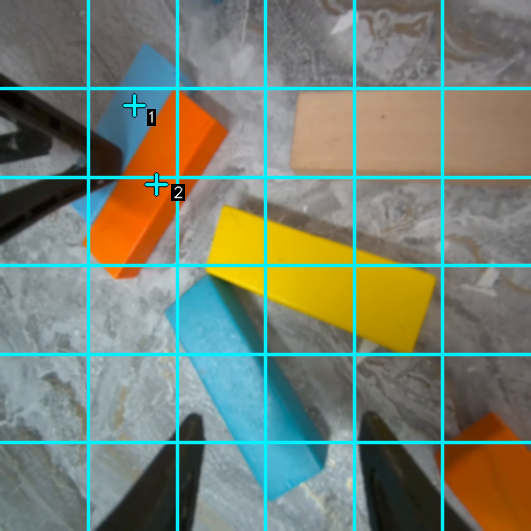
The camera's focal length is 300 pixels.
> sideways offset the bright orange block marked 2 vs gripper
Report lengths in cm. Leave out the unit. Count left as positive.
6.3
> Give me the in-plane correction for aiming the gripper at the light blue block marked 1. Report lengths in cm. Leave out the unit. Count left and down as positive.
(7.6, -8.7)
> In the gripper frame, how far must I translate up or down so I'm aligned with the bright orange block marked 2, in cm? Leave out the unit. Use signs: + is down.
-5.5
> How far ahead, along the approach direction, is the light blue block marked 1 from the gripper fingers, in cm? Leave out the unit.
10.2
